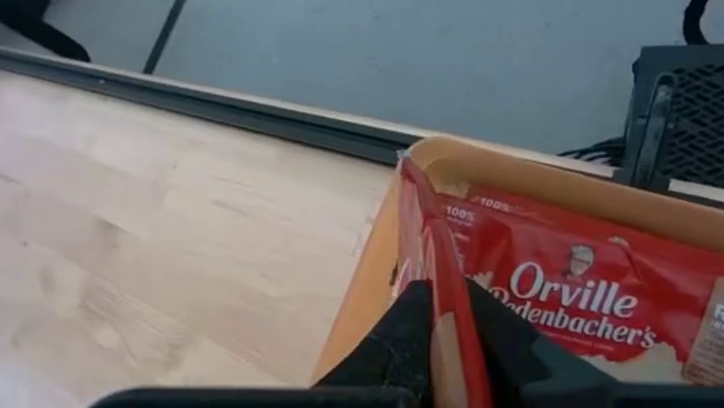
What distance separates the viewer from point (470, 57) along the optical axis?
1.285 metres

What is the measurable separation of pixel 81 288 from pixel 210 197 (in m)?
0.155

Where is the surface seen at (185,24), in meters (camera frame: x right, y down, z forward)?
(-0.743, -0.756, 1.927)

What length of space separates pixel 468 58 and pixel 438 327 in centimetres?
132.5

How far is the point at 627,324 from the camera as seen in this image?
17.2 centimetres

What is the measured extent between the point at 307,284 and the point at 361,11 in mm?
1418

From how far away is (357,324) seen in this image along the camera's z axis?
208 mm

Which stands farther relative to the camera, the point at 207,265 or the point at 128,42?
the point at 128,42

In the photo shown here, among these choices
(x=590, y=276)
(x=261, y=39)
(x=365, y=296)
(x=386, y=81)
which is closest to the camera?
(x=590, y=276)

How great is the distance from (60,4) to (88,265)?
266.2 centimetres

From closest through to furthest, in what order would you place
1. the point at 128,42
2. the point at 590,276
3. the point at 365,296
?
the point at 590,276 → the point at 365,296 → the point at 128,42

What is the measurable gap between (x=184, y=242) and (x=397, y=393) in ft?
1.180

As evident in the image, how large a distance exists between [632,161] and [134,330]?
373 millimetres

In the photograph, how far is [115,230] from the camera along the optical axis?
0.403 m

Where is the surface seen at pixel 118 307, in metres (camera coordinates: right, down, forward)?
(-0.204, 0.087, 0.374)

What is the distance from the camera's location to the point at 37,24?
0.645 metres

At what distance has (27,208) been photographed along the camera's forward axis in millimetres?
471

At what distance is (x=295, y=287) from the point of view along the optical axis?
0.305 meters

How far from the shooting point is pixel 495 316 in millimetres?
80

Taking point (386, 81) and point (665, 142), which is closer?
point (665, 142)

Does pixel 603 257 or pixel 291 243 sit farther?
pixel 291 243

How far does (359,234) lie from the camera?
0.965 ft

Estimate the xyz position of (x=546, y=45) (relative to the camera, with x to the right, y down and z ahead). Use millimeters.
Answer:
(509, -437, 1189)
